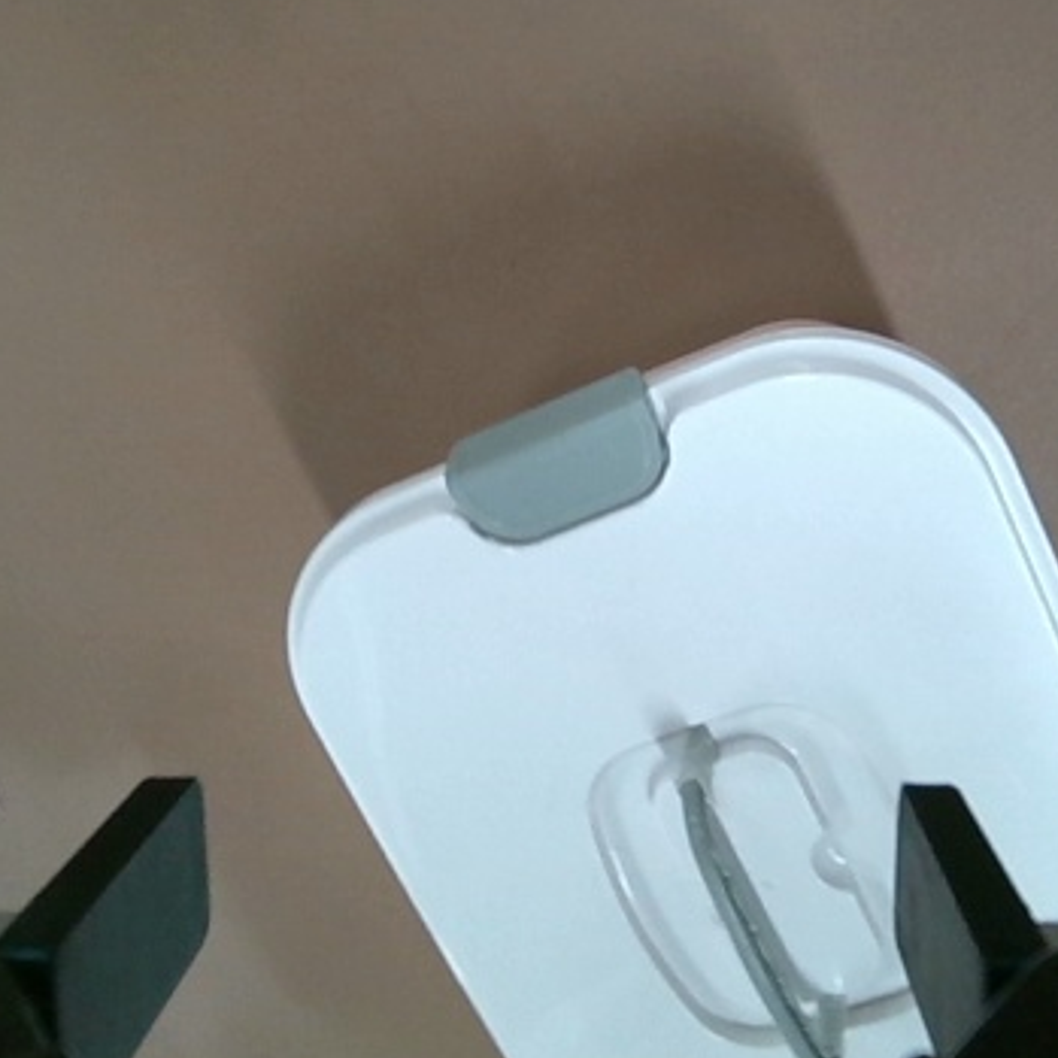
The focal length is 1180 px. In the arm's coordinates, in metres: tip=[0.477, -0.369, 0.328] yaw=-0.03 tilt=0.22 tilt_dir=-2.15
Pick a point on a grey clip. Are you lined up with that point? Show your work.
Grey clip: pixel (577, 456)
Where the gripper would land: (657, 455)
Offset right in the picture ≈ -0.022 m
Offset up in the picture ≈ 0.000 m
Picture right, in the arm's axes = (cos(yaw), sin(yaw)) = (cos(-0.03), sin(-0.03)) = (1.000, -0.030)
Picture up, in the arm's axes = (-sin(yaw), cos(yaw)) = (0.030, 1.000)
Move = offset right · picture right + offset up · picture up = -0.022 · (1.000, -0.030) + 0.000 · (0.030, 1.000) = (-0.022, 0.001) m
Goal = tip + move = (0.477, -0.369) + (-0.022, 0.001) = (0.455, -0.368) m
Distance to move = √((-0.022)² + 0.001²) = 0.022 m
Lined up (within 0.02 m)? 0.022 ≥ 0.02, so no
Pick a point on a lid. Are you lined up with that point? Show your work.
Lid: pixel (626, 723)
Where the gripper would land: (657, 455)
Offset right in the picture ≈ -0.011 m
Offset up in the picture ≈ -0.089 m
Picture right, in the arm's axes = (cos(yaw), sin(yaw)) = (cos(-0.03), sin(-0.03)) = (1.000, -0.030)
Picture up, in the arm's axes = (-sin(yaw), cos(yaw)) = (0.030, 1.000)
Move = offset right · picture right + offset up · picture up = -0.011 · (1.000, -0.030) + (-0.089) · (0.030, 1.000) = (-0.014, -0.089) m
Goal = tip + move = (0.477, -0.369) + (-0.014, -0.089) = (0.463, -0.458) m
Distance to move = √((-0.014)² + (-0.089)²) = 0.090 m
Lined up (within 0.02 m)? 0.090 ≥ 0.02, so no
